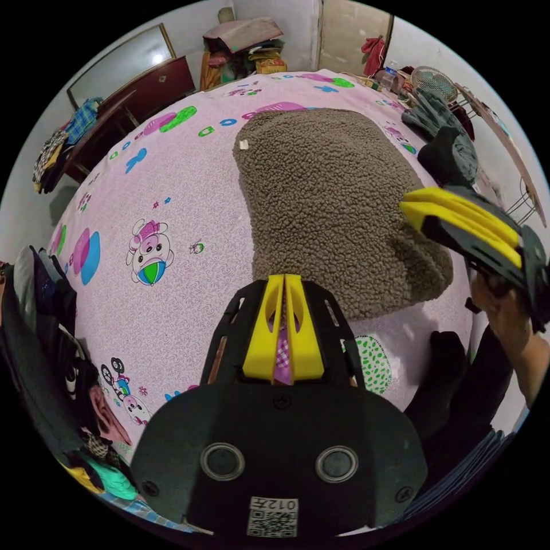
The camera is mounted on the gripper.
Operator: For this image, determine the depth of the spot at pixel (x=153, y=297). Measure in mm. Digits only.
Robot: 211
Operator: How much farther into the scene does the spot at pixel (x=191, y=336) lie than the spot at pixel (x=229, y=371), in mm? Digits only.
Robot: 142
Operator: How far is the spot at pixel (x=150, y=392) from me, looking through this camera, in mm? Digits only.
Robot: 188
